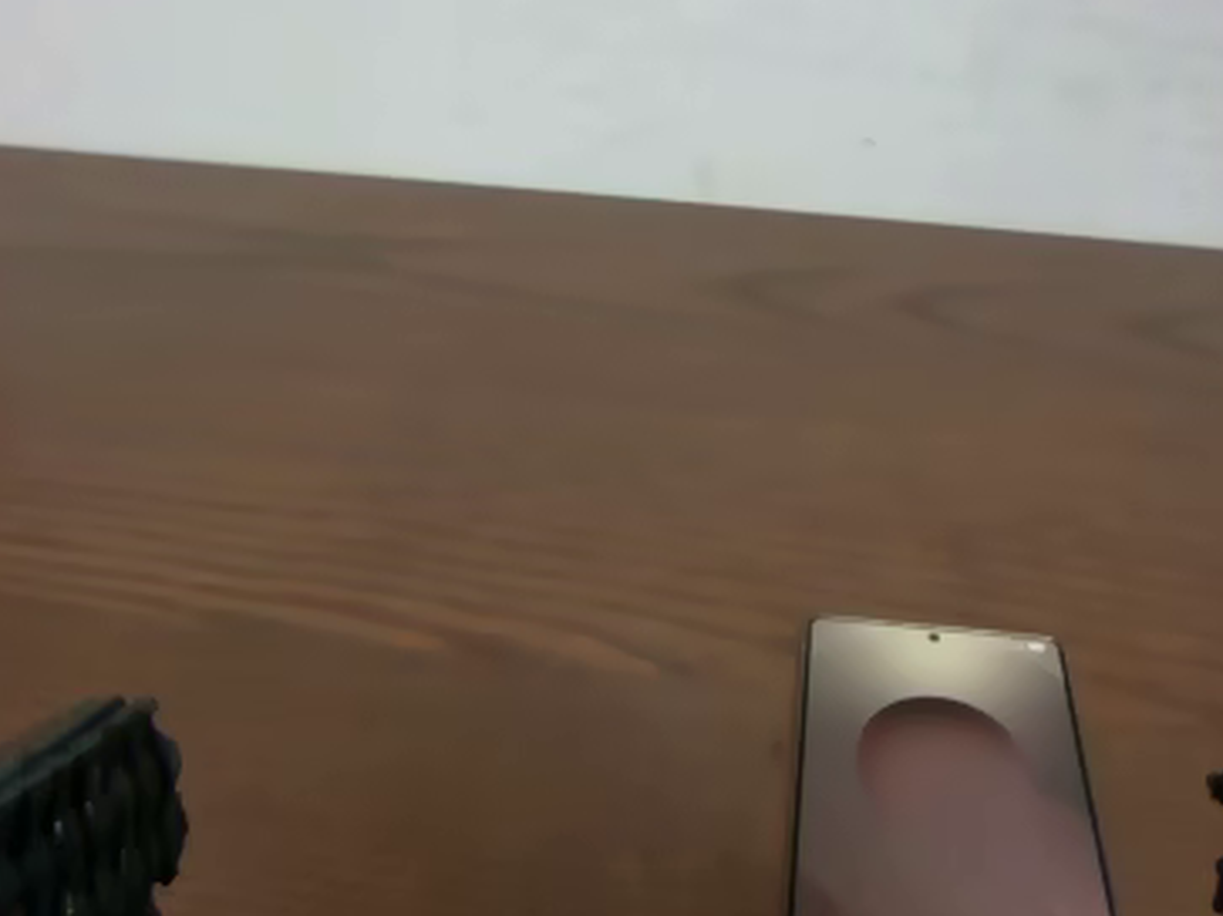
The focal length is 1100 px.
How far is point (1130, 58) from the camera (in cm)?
56.8
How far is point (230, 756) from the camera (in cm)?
28.9
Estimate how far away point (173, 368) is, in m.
0.45
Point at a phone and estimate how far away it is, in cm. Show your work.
Pixel: (951, 887)
Opposite edges: (796, 799), (1089, 799)
Apparent span = 1089 - 796 = 293 px
Real span: about 7.7 cm
Depth = focal length * real span / apparent span = 1100 * 7.7 / 293 = 28.9 cm
